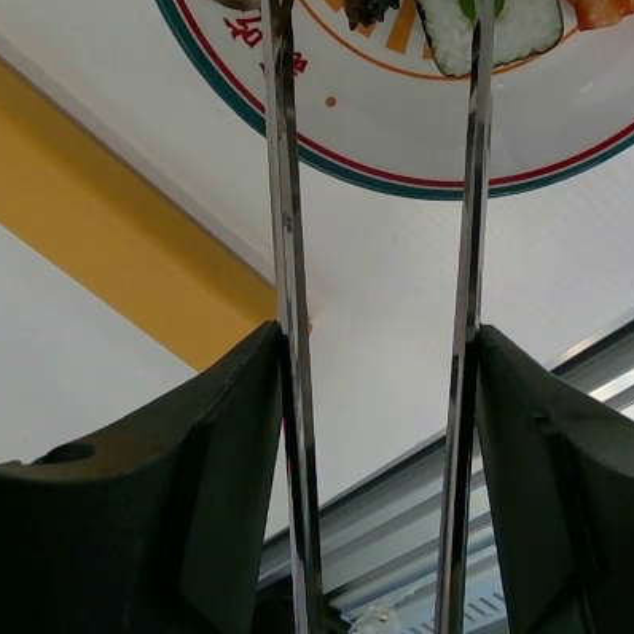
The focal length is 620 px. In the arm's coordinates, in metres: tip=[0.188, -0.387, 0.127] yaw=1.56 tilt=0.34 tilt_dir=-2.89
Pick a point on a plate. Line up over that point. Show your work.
Plate: pixel (383, 120)
Where the gripper would land: (409, 180)
Gap right in the picture ≈ -0.011 m
Gap up in the picture ≈ 0.020 m
Picture right, in the arm's axes = (cos(yaw), sin(yaw)) = (cos(1.56), sin(1.56)) = (0.011, 1.000)
Picture up, in the arm's axes = (-sin(yaw), cos(yaw)) = (-1.000, 0.011)
Move = gap right · picture right + gap up · picture up = -0.011 · (0.011, 1.000) + 0.020 · (-1.000, 0.011) = (-0.020, -0.011) m
New position = tip + move = (0.188, -0.387) + (-0.020, -0.011) = (0.168, -0.398) m
Distance to move = √((-0.020)² + (-0.011)²) = 0.023 m
Lined up already (within 0.02 m)? 0.023 ≥ 0.02, so no
